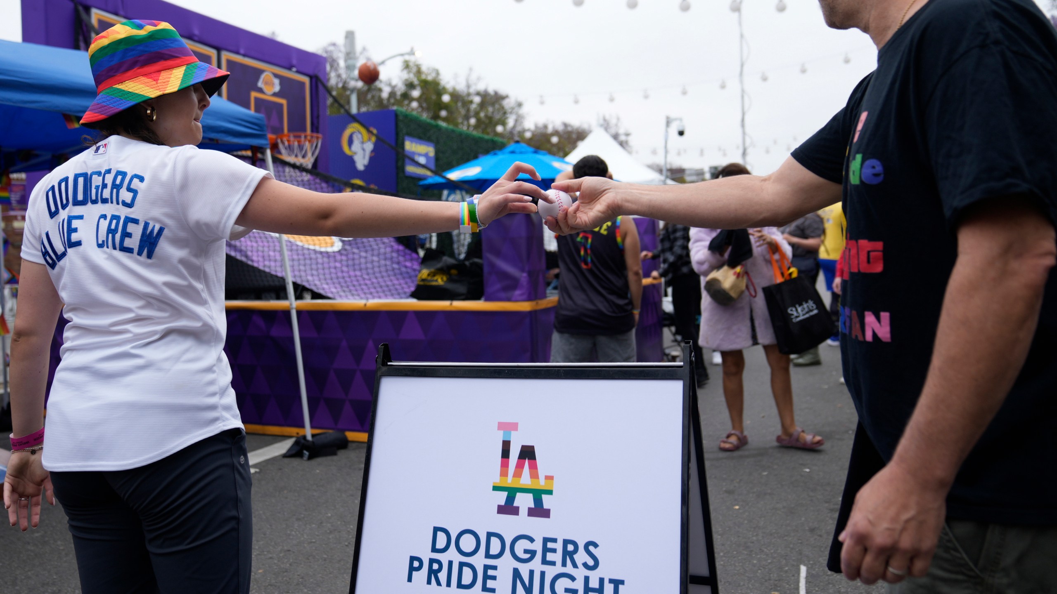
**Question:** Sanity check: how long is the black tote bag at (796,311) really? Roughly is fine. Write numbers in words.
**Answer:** Fifty-one centimetres.

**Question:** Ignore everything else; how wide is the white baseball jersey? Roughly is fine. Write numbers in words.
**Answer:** Forty-one centimetres.

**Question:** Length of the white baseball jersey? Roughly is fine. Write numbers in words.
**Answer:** Sixty-four centimetres.

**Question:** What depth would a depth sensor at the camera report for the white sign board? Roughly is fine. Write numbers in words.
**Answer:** Two hundred five centimetres.

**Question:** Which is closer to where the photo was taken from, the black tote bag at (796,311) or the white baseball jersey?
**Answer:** The white baseball jersey.

